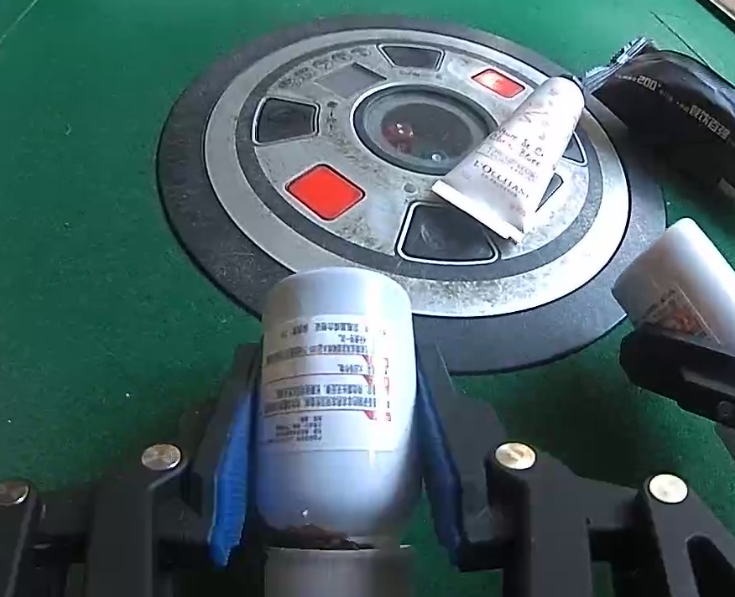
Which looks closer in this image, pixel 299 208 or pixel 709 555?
pixel 709 555

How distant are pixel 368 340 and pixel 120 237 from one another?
11.5cm

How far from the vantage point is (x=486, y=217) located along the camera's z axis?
18.0cm

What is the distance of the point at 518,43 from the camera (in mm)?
279

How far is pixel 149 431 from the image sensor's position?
13.2 centimetres

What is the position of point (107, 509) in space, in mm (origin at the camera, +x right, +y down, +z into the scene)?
(-38, 33, 66)

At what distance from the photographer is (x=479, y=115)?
8.83 inches

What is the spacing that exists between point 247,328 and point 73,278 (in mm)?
65

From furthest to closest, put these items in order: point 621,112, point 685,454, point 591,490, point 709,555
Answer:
1. point 621,112
2. point 685,454
3. point 591,490
4. point 709,555

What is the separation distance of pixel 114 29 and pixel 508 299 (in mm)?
271

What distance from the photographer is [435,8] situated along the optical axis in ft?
0.963

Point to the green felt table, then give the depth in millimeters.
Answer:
[22, 197], 174 millimeters

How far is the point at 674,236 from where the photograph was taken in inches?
4.73

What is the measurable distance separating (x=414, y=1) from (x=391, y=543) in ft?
1.048

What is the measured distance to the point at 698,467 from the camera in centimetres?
13.8

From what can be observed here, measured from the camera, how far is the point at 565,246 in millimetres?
184

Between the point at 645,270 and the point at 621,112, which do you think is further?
the point at 621,112

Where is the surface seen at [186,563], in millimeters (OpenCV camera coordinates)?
(-27, 43, 70)
